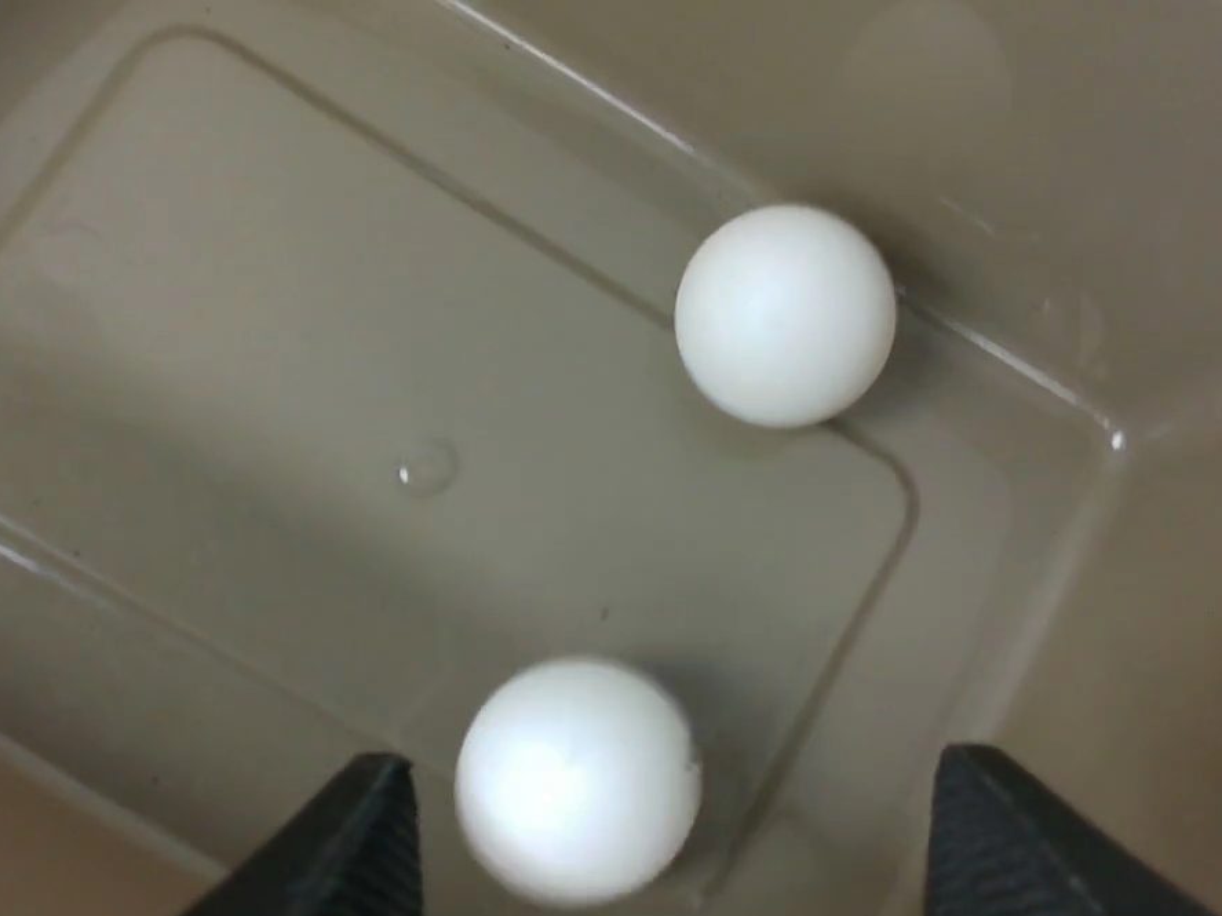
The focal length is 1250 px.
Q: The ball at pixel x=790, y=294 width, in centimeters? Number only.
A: 3.9
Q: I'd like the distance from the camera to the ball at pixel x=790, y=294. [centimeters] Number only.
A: 21.8
